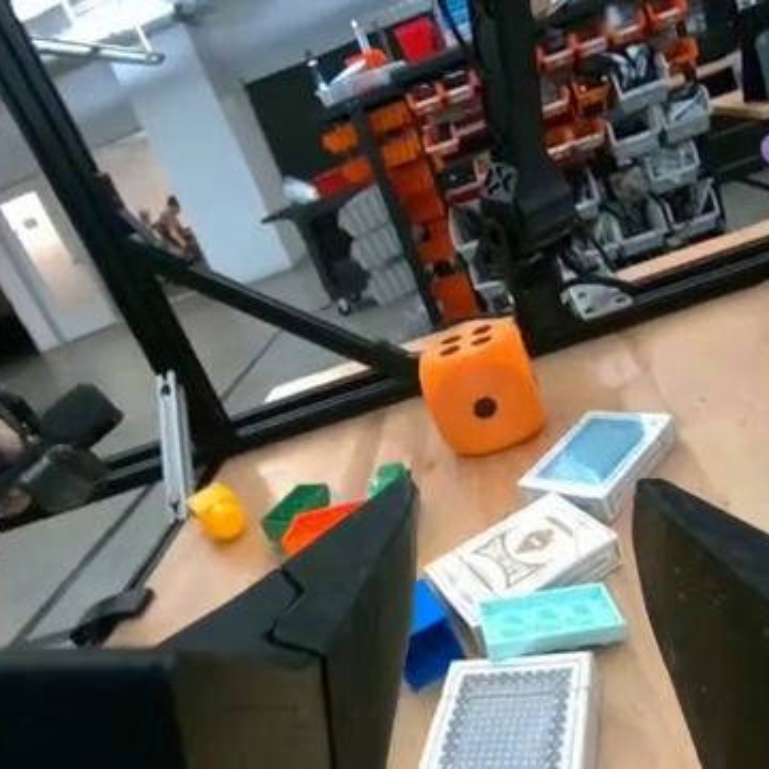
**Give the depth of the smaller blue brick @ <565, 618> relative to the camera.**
The estimated depth of the smaller blue brick @ <565, 618> from the camera is 32.1 centimetres.

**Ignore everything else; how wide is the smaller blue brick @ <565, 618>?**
The smaller blue brick @ <565, 618> is approximately 3.1 centimetres in width.

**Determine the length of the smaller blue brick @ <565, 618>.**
The estimate for the length of the smaller blue brick @ <565, 618> is 6.2 centimetres.

